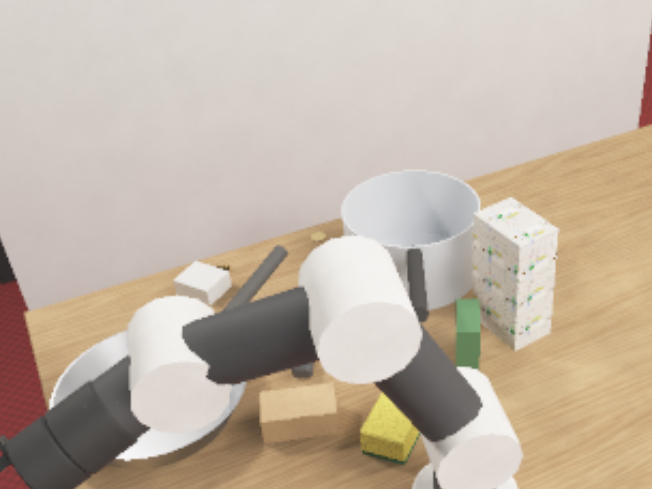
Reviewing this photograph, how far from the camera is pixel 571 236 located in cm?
137.9

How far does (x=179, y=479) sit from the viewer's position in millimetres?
1064

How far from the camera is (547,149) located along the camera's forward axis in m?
1.932

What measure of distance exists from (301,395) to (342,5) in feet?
2.523

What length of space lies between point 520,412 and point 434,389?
32.1 centimetres

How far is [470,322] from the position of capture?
1099 mm

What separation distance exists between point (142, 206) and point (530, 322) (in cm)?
77.7

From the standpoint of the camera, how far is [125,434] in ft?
2.738

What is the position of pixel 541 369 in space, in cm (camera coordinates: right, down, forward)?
(28.2, 16.4, 114.8)

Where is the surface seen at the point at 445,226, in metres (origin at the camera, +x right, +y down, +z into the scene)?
(0.186, -0.029, 1.393)

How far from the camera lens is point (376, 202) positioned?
4.513ft

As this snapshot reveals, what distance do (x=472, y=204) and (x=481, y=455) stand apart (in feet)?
1.738

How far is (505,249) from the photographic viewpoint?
111.1cm

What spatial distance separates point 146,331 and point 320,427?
315mm

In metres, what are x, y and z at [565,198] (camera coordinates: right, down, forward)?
(0.399, -0.078, 1.469)

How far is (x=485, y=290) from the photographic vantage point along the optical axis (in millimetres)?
1190

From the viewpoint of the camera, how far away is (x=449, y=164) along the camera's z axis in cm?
185.0
